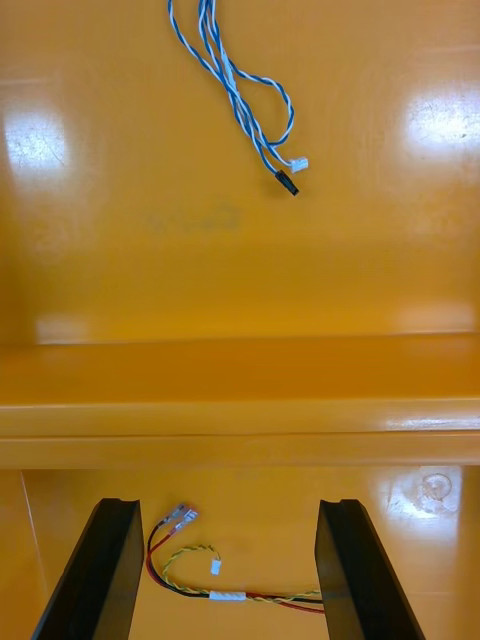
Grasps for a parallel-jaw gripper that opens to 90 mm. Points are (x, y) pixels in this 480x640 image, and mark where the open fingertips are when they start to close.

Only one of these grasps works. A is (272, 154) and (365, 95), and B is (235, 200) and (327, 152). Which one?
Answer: B

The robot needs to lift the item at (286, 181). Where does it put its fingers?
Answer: [[254, 194], [307, 149]]

